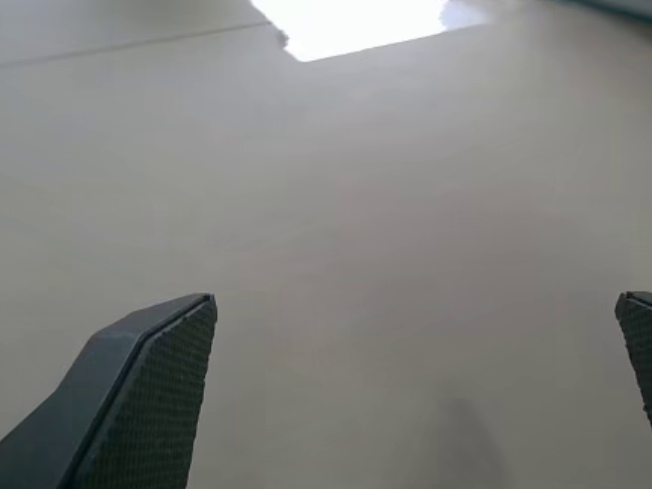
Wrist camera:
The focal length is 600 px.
What depth would a depth sensor at the camera report for the point at [358, 338]?
a) 5.3 inches
b) 8.9 inches
a
Between the point at [275, 479] and the point at [316, 355], which is at greater depth?
a) the point at [316, 355]
b) the point at [275, 479]
a
Looking at this photo, is the point at [323, 358] or the point at [186, 329] farther from where the picture was taken?
a) the point at [323, 358]
b) the point at [186, 329]
a
